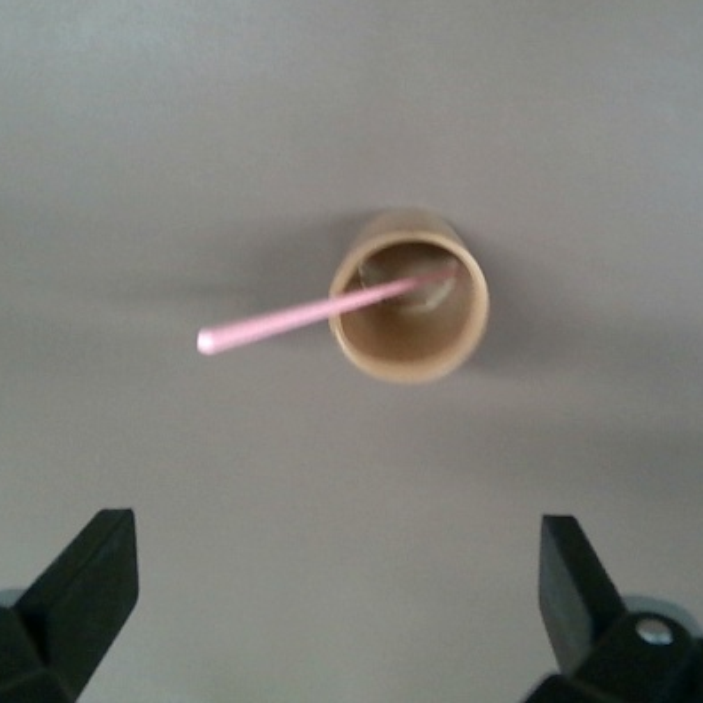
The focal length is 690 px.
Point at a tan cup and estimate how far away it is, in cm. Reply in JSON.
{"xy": [407, 339], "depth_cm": 41.4}
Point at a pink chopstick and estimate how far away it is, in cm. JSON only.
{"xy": [245, 331], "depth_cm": 28.6}
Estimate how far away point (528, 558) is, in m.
0.520
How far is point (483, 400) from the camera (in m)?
0.496
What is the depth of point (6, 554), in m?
0.527
